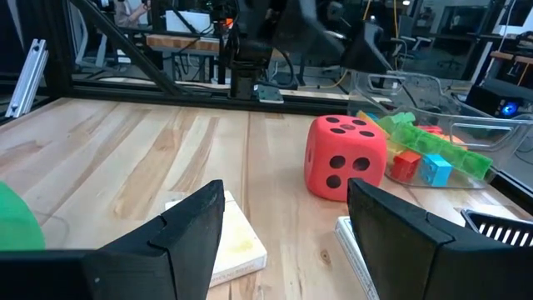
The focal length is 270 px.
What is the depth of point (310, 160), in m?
0.324
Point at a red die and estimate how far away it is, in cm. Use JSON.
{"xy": [346, 157], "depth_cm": 29.0}
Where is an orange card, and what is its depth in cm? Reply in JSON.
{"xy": [234, 242], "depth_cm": 22.9}
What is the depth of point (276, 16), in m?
0.277
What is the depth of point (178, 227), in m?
0.067
